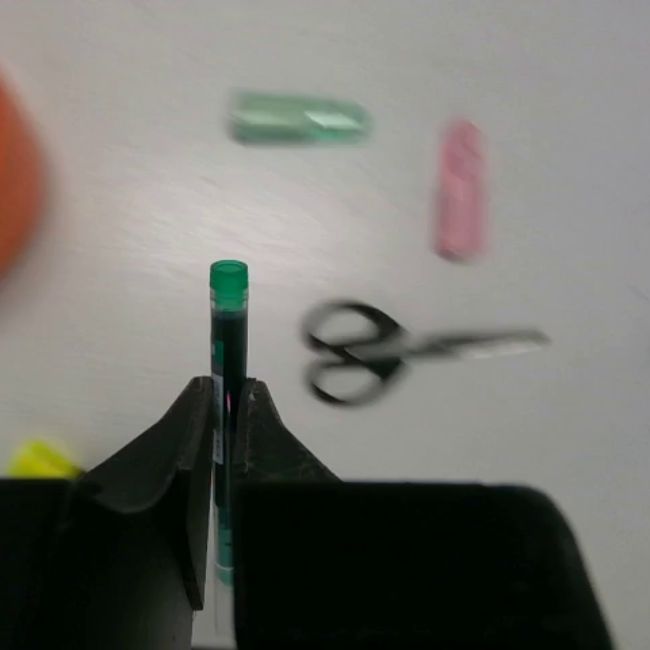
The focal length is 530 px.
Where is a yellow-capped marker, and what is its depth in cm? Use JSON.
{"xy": [42, 458], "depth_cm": 30.7}
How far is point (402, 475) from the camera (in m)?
0.335
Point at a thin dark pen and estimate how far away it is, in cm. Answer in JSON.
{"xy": [226, 320], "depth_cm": 12.7}
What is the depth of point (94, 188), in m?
0.323
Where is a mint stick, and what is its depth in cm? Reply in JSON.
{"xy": [301, 118], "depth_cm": 33.2}
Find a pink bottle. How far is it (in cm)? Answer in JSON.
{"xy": [458, 188], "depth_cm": 33.1}
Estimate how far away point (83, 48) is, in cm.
32.4
